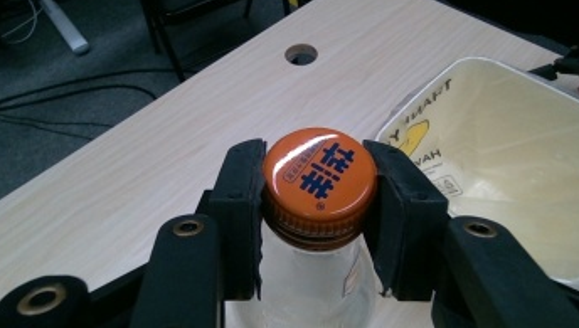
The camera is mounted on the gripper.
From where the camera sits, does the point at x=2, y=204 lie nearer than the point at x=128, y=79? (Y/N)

Y

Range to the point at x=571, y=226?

28.3 cm

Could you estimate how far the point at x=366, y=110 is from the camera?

48.6 cm

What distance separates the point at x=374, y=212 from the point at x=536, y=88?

29.2 cm

